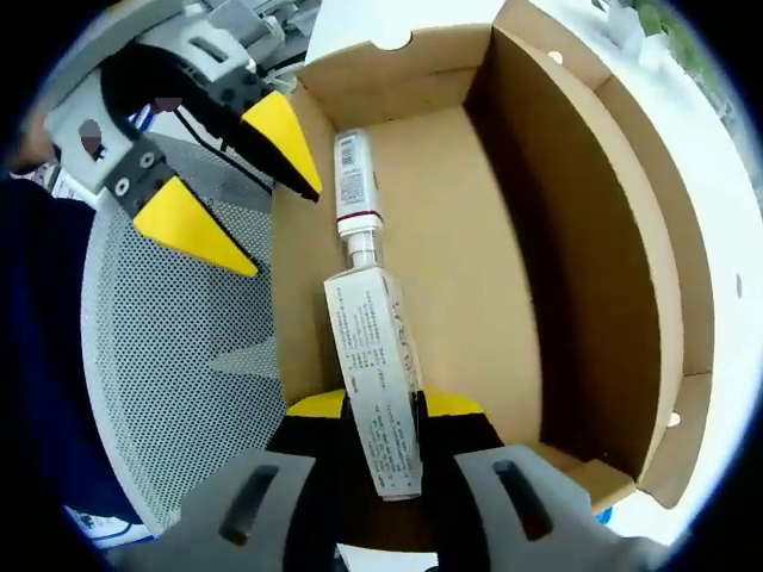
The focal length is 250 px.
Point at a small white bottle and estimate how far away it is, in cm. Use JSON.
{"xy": [359, 217], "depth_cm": 15.6}
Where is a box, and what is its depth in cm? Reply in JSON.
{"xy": [544, 247], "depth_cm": 14.3}
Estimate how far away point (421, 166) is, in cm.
18.1
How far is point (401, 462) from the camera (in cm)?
9.4
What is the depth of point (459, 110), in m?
0.18
